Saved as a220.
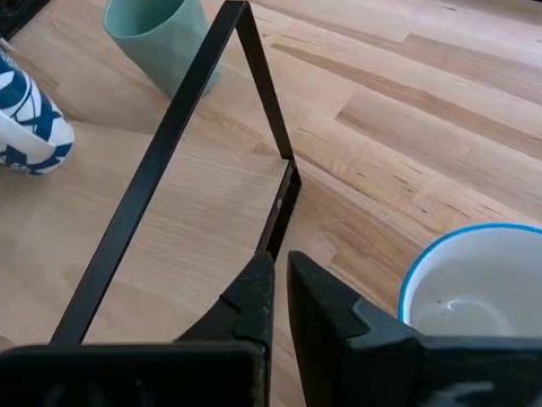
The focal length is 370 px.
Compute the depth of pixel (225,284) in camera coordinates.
246 millimeters
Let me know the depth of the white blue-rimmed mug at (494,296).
225 millimeters
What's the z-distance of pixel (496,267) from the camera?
191 millimeters
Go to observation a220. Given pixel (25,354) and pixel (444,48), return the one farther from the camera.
pixel (444,48)
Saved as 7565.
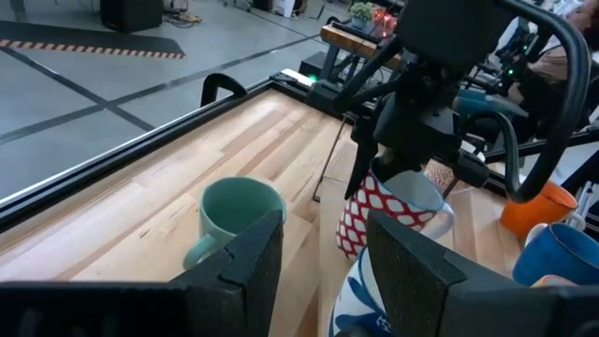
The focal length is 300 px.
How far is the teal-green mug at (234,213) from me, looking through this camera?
367 millimeters
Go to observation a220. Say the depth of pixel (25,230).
309 millimeters
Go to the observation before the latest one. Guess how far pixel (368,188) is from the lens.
300 millimeters
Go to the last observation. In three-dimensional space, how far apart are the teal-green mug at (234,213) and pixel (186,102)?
2254 millimeters
